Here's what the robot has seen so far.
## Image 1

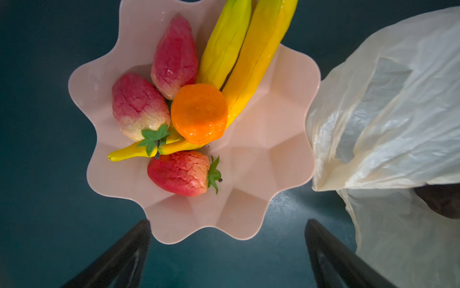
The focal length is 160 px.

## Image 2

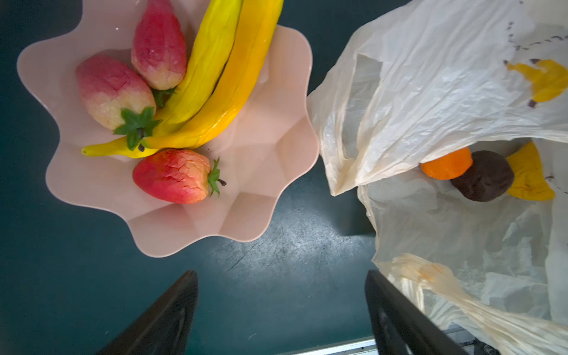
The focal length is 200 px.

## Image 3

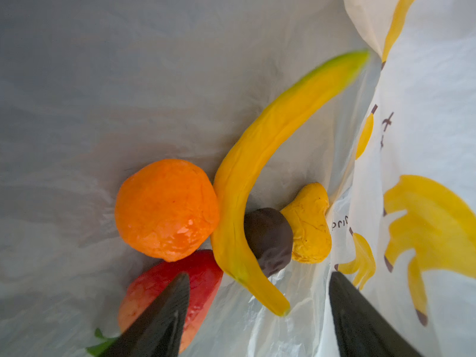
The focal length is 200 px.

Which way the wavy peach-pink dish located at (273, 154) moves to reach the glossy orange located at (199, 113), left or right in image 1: left.
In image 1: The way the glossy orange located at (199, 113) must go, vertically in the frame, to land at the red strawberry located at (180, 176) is down.
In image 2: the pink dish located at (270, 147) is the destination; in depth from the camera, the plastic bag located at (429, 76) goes farther
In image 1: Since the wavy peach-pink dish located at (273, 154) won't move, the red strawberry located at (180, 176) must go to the right in the image to meet it.
